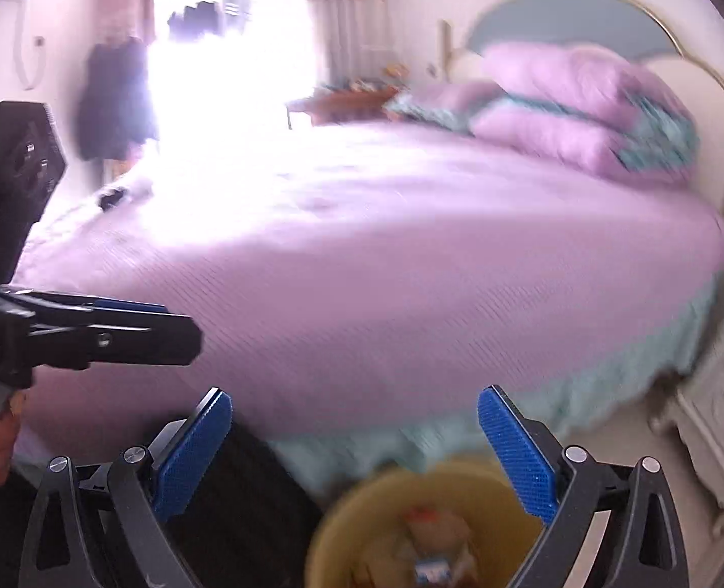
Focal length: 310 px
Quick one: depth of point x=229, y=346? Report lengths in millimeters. 191 mm, roughly.
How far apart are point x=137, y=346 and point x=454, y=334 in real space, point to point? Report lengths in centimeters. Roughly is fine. Around 20 cm, point to point.
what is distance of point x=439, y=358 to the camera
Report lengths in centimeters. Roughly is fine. Looks like 22 cm.
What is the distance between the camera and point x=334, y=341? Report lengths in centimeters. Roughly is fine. Depth: 20 cm.
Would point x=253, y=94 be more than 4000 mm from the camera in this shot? No
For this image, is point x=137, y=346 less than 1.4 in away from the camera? No
